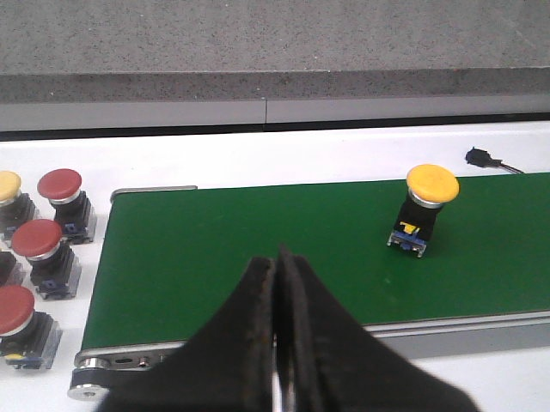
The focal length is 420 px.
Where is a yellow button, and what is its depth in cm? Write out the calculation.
Location: (432, 182)
Endpoints: (406, 179), (458, 187)
Size in pixels = √((458 - 406)² + (187 - 179)²) = 53 px
Real size ≈ 3.9 cm
Depth = focal length · real size / size in pixels = 420 · 3.9 / 53 = 30.9 cm
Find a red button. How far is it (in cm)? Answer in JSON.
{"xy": [58, 184], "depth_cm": 39.3}
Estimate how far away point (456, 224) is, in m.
0.39
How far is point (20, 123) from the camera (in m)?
0.54
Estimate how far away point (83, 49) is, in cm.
52.5
